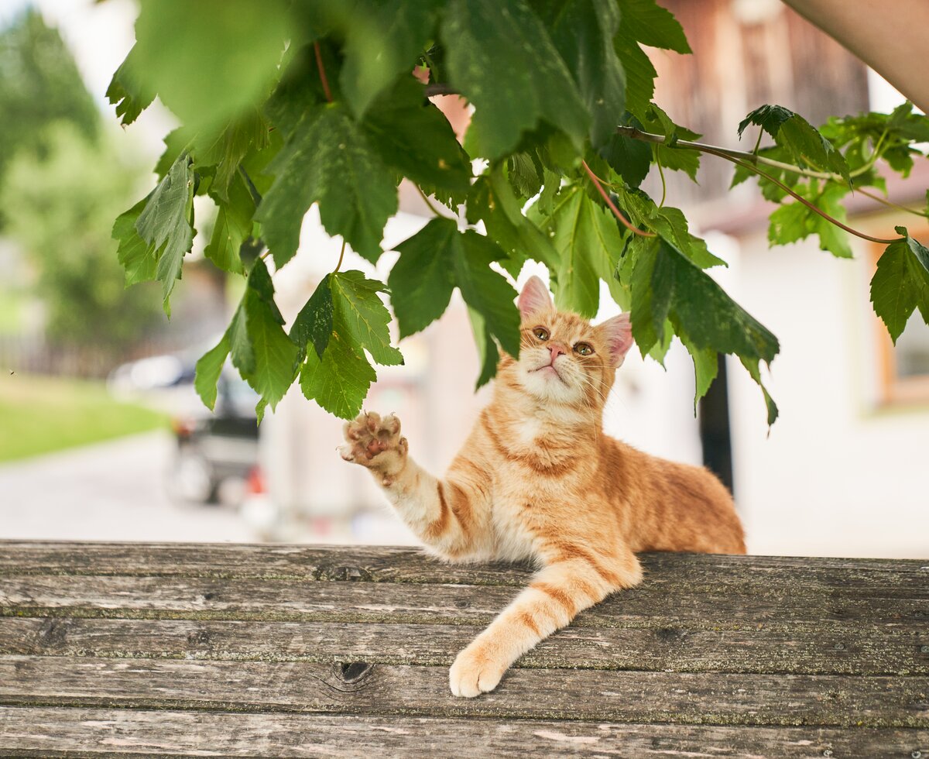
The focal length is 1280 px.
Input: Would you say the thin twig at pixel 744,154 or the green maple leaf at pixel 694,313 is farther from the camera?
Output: thin twig
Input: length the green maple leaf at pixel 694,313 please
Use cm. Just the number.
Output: 15.7
